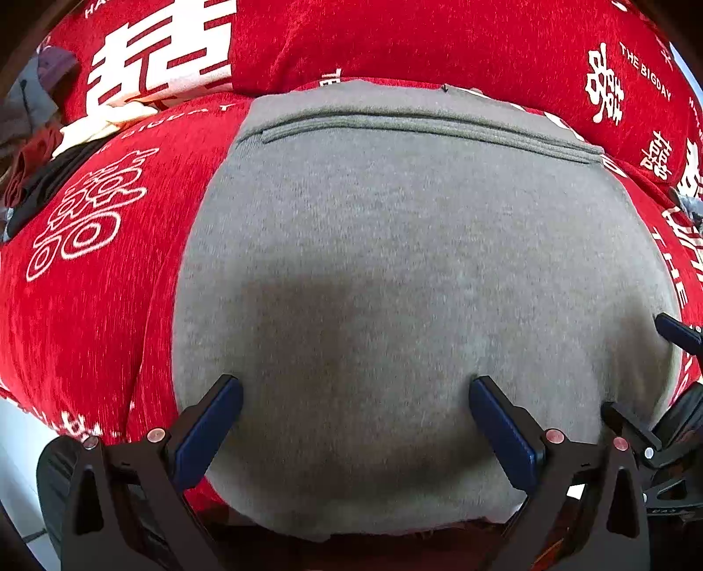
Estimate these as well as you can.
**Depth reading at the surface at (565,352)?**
10.4cm

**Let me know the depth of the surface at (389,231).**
13.1cm

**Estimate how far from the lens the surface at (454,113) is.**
17.4cm

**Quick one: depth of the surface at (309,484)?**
8.8cm

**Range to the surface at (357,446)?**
9.3cm

